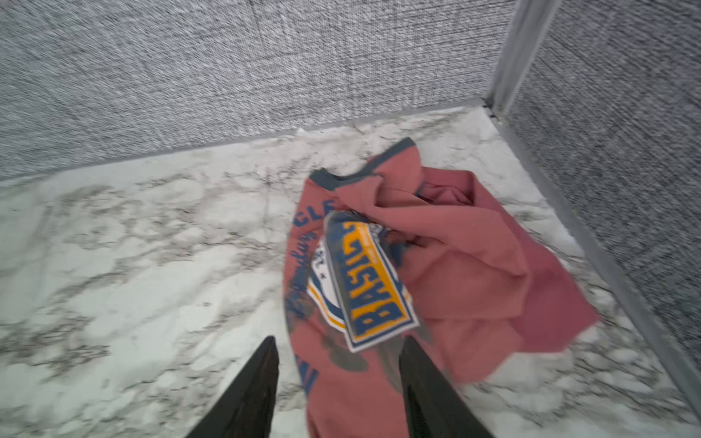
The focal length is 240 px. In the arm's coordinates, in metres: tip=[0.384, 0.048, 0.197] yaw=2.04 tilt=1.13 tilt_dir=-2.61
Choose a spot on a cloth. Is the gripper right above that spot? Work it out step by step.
Cloth: at (497, 298)
Going straight down, the gripper lands at: (359, 383)
Gap right in the image ≈ 0.122 m
Gap up in the image ≈ 0.055 m
Image right, in the arm's axes = (cos(yaw), sin(yaw)) = (cos(2.04), sin(2.04)) = (-0.452, 0.892)
Image up, in the arm's axes = (-sin(yaw), cos(yaw)) = (-0.892, -0.452)
Move = gap right × image right + gap up × image up = 0.122 × (-0.452, 0.892) + 0.055 × (-0.892, -0.452) = (-0.104, 0.084) m
New position = tip + move = (0.384, 0.048) + (-0.104, 0.084) = (0.280, 0.132) m
Distance to move = √((-0.104)² + 0.084²) = 0.134 m
Lined up (within 0.02 m)? 0.134 ≥ 0.02, so no
